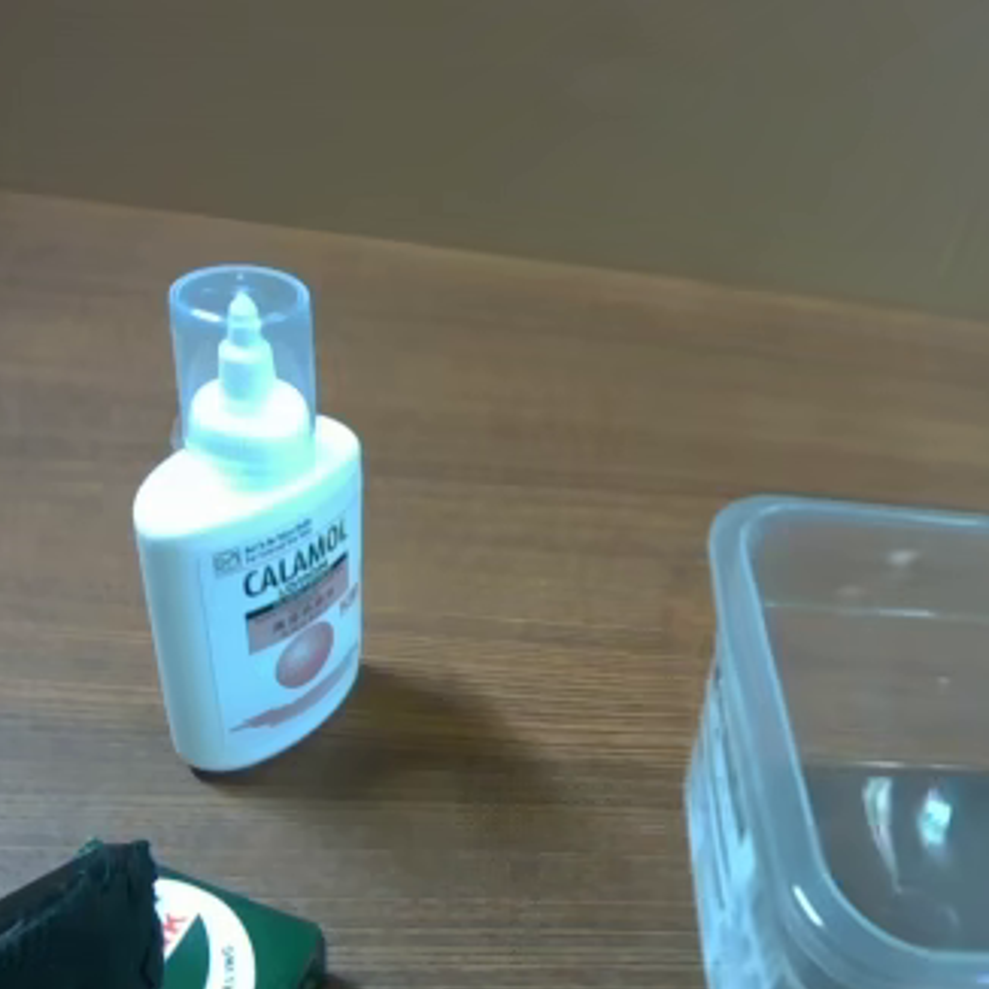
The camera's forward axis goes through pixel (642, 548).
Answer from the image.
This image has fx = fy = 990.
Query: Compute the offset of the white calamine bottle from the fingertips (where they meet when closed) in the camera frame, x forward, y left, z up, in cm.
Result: [13.8, 9.0, 3.4]
